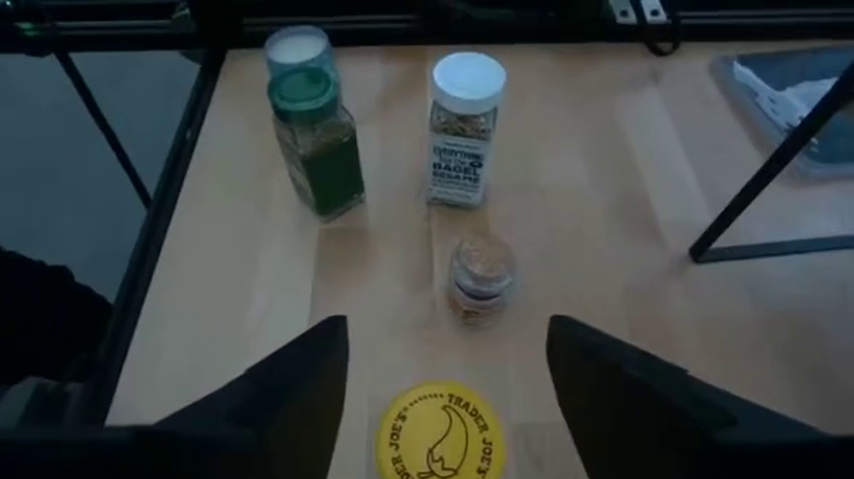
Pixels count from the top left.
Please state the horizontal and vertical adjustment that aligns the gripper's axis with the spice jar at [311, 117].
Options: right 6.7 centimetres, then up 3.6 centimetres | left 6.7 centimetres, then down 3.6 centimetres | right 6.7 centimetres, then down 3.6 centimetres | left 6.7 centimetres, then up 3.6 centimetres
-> left 6.7 centimetres, then up 3.6 centimetres
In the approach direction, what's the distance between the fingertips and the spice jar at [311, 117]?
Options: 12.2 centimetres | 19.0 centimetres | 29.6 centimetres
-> 19.0 centimetres
